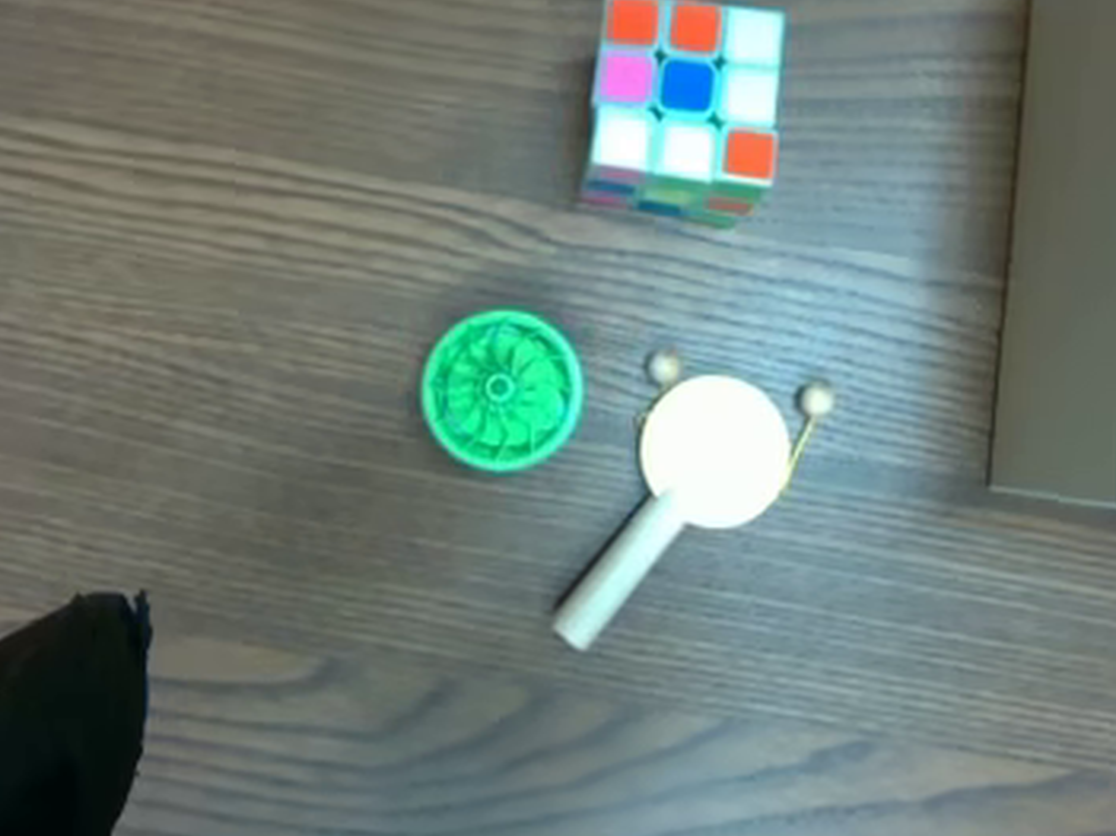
quick one: does the green round toy move right or left to get to the colourful cube at pixel 685,147?
right

Does the green round toy measure more than 4in in width?
no

the spot where the wooden handle at pixel 634,551 is: what camera-relative move (left/right, up/down, forward/back) gets the colourful cube at pixel 685,147 there? [inches] Positive means right and up and forward.
[-0.6, -5.0, +1.0]

On screen, must the colourful cube at pixel 685,147 move down or up to reach the green round toy?
down

